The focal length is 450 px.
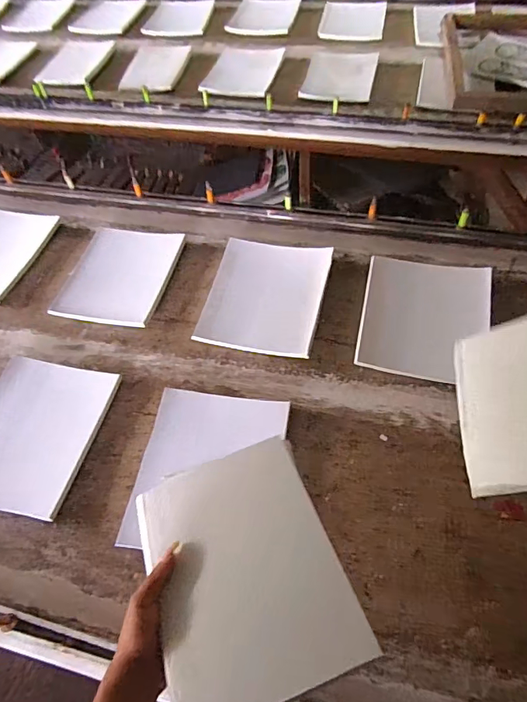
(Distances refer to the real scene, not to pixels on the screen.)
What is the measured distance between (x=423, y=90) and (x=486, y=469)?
3.699 ft

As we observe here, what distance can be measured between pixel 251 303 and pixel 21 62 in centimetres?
126.6

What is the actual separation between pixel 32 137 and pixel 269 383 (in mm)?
1612

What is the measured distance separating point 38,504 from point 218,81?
1.242m

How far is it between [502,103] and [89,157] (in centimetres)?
150.4

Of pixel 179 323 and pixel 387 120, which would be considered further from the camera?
pixel 387 120

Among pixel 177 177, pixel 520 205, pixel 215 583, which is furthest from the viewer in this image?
pixel 177 177

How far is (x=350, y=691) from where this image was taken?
0.564m

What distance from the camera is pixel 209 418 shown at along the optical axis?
0.736 m

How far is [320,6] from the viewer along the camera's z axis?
1518 mm

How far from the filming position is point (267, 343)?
832mm

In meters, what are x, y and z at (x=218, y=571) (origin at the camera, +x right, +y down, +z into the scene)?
(-0.052, 0.252, 0.511)

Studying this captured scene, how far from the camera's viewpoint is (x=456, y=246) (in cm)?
96.3

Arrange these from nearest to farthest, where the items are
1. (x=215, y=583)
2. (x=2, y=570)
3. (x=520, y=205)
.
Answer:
(x=215, y=583) < (x=2, y=570) < (x=520, y=205)

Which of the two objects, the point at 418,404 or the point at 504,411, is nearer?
the point at 504,411

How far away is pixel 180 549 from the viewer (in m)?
0.528

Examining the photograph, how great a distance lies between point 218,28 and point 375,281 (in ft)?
4.083

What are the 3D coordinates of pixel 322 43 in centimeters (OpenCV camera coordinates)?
(19.1, -99.2, 144.0)

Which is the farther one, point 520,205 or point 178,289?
point 520,205

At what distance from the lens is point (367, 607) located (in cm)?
61.5

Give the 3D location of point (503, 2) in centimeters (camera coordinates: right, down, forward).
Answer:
(75.2, -109.2, 140.0)

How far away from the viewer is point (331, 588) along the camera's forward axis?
483 millimetres

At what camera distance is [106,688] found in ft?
1.462
